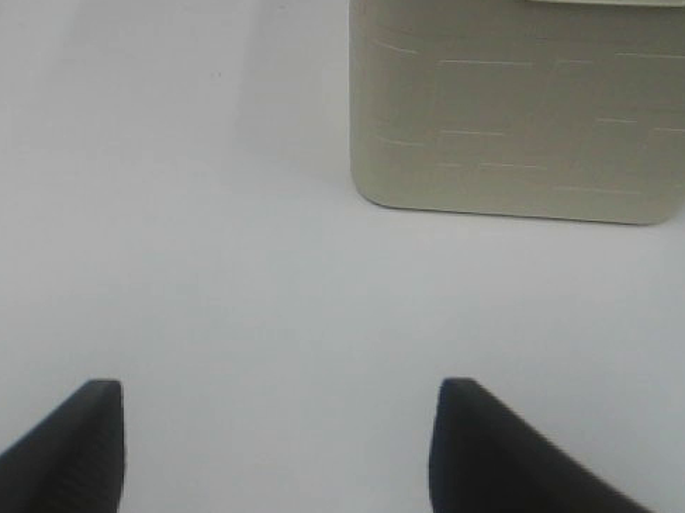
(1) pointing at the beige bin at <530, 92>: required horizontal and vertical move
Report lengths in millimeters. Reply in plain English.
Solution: The offset is 142 millimetres right and 15 millimetres up.
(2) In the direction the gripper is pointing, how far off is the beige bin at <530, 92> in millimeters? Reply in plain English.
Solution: Around 280 millimetres to go.
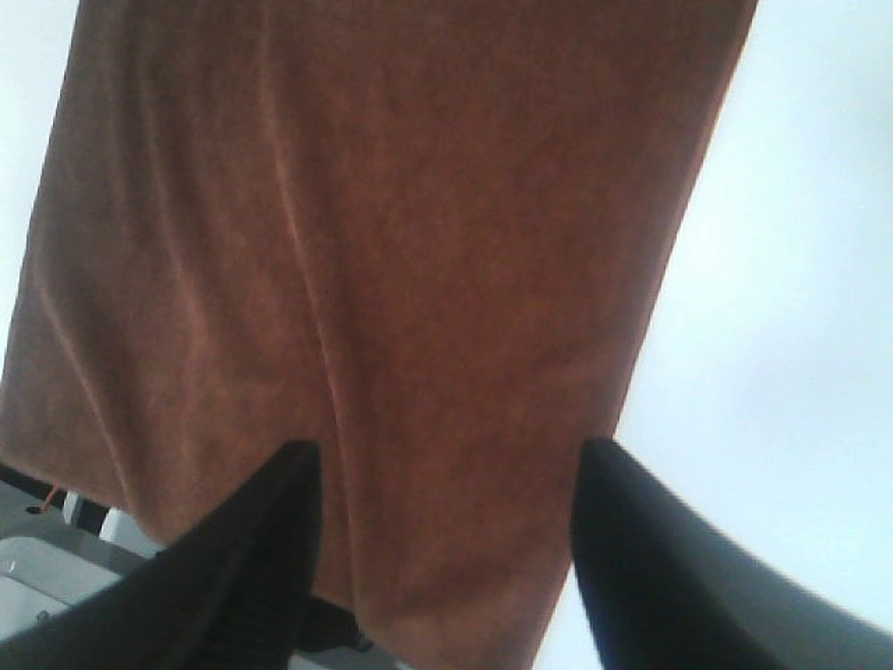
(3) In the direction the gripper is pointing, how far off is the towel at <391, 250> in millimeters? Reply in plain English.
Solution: Around 213 millimetres to go.
